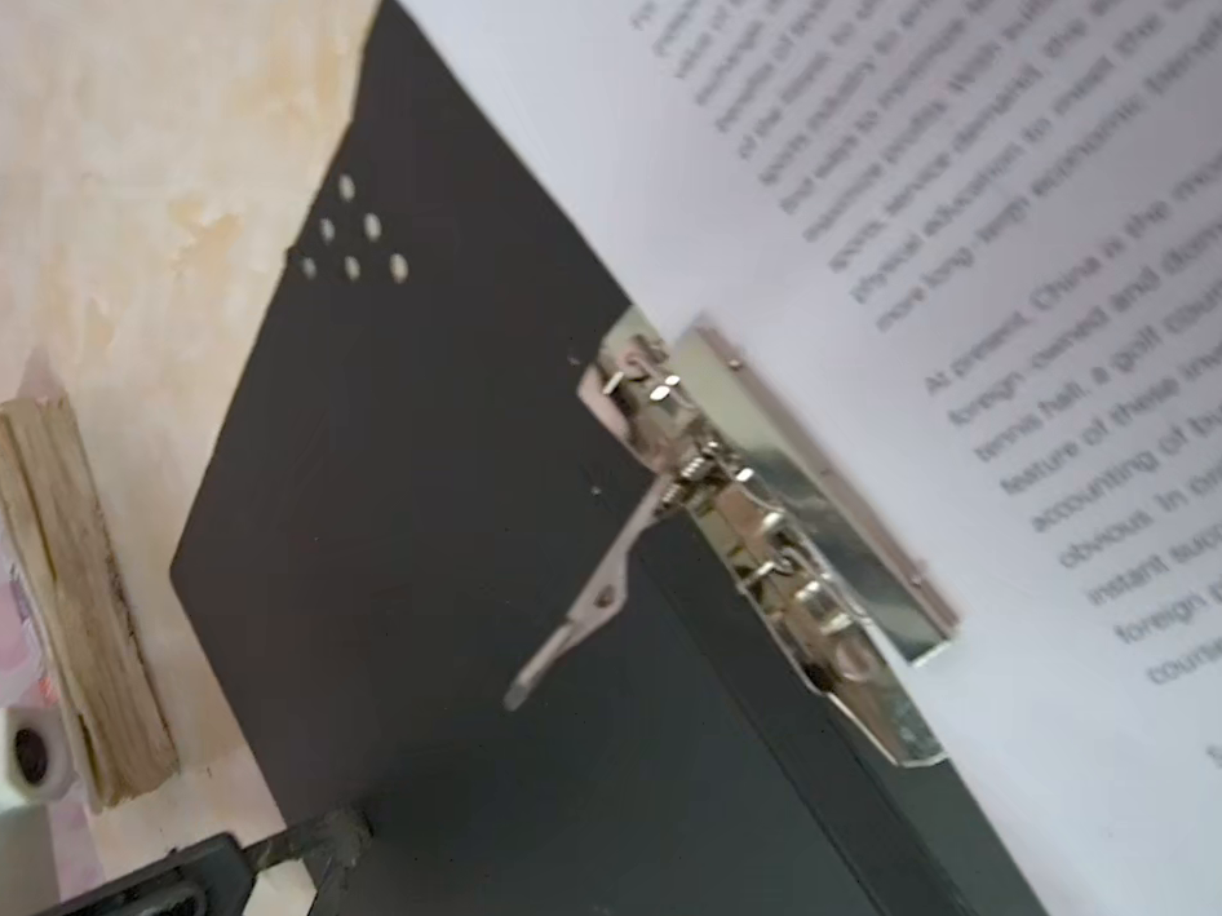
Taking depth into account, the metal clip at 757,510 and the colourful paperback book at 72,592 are 36.6cm apart.
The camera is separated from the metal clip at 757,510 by 17.1cm.
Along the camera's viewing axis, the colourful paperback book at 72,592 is 42.7cm out.
